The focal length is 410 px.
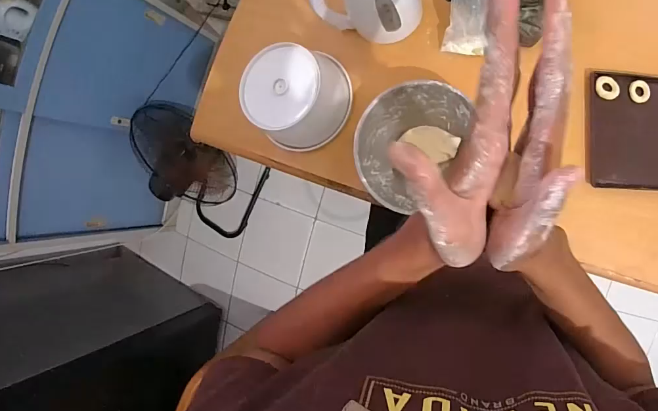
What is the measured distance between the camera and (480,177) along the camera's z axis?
21.6cm

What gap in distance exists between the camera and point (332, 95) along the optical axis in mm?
747

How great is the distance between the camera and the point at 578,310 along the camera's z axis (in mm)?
281

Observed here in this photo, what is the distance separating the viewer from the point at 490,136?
0.20 meters

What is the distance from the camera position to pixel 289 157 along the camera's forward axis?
84.5 centimetres

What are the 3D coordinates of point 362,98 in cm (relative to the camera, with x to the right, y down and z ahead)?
(6.4, -21.8, 80.7)

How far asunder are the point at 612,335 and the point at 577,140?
1.637ft

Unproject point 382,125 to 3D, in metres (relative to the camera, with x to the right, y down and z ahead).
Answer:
(0.099, -0.151, 0.749)

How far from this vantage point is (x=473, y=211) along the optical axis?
219mm

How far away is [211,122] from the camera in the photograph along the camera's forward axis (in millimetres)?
915

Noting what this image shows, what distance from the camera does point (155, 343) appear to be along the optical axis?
203.7 centimetres

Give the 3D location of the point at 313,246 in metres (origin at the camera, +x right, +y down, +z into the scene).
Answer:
(-0.061, 0.160, 1.576)

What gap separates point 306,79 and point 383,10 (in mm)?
182

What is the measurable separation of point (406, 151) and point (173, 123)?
1.37m

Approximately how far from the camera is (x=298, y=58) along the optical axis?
68.9 cm
